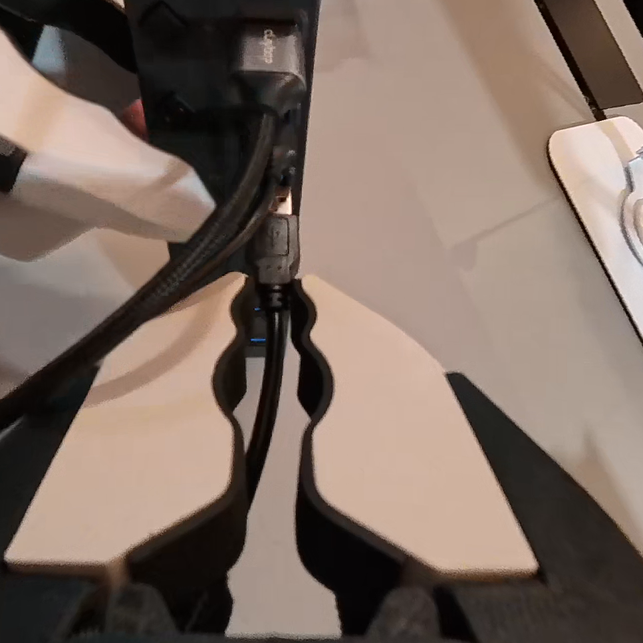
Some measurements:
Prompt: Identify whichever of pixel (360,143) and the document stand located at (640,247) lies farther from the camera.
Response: The document stand located at (640,247) is farther.

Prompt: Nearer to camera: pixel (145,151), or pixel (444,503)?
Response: Pixel (444,503) is the nearer one.

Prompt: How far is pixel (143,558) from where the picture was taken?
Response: Depth: 0.06 m.

